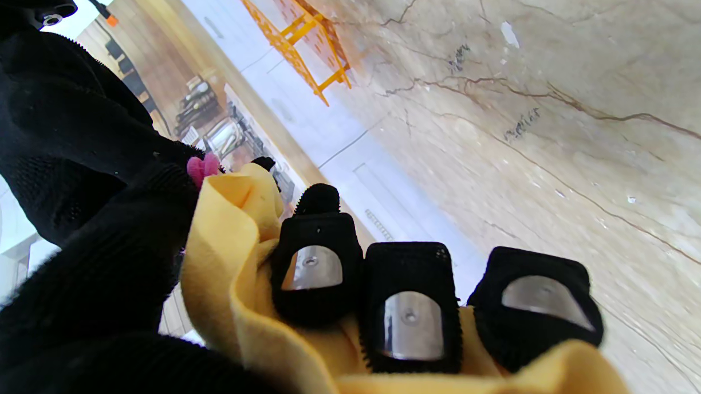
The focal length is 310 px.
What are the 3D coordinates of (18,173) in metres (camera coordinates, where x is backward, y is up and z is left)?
(-0.125, 0.010, 0.137)

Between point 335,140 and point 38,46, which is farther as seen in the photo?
point 335,140

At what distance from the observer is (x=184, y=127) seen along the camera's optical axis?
2.384ft

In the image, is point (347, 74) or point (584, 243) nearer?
point (584, 243)

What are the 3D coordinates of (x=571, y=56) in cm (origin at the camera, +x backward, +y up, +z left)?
(-12.4, 5.5, -8.6)

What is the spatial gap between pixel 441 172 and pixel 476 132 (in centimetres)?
14.2

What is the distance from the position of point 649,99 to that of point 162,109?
2.881 ft

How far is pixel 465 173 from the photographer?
309 mm

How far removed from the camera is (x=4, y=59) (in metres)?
0.121

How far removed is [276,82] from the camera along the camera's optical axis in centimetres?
72.2

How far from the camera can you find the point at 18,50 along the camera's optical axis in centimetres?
12.4

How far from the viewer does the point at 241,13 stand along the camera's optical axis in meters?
0.817

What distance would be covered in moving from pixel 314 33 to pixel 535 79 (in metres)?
0.318

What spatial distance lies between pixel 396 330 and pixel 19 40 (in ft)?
0.608

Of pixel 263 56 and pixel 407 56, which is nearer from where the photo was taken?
pixel 407 56

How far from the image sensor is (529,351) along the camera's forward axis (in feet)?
0.200

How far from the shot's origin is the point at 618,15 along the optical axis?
3.94 inches
